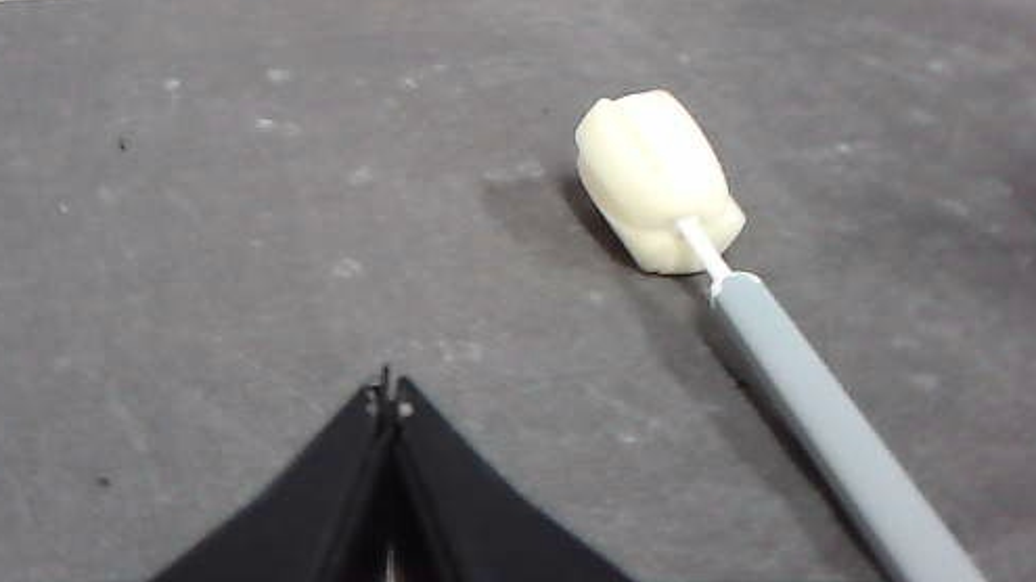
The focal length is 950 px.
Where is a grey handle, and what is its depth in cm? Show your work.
Location: (896, 518)
Edges: (844, 504), (899, 463)
Size in the image = sqrt((899 - 844)**2 + (504 - 463)**2) = 69 px
True size ~ 2.0 cm
Distance from the camera = focal length * true size / size in the image = 950 * 2.0 / 69 = 27.5 cm
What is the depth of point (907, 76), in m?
0.596
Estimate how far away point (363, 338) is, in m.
0.357
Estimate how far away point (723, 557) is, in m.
0.268
